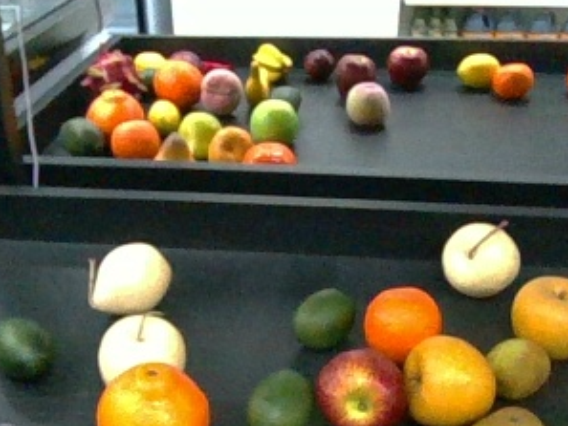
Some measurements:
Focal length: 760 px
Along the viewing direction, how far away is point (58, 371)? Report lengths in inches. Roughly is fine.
Roughly 30 in.
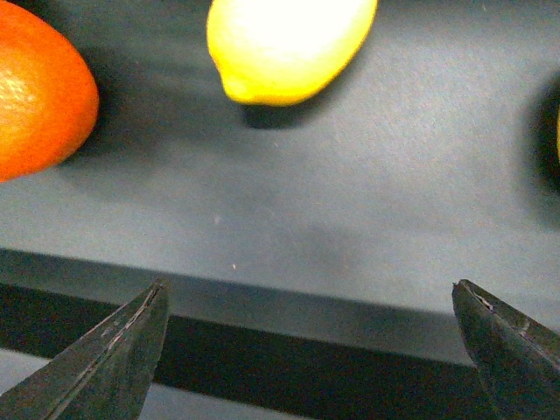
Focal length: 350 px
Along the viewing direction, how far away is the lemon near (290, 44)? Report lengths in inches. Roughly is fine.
Roughly 6 in.
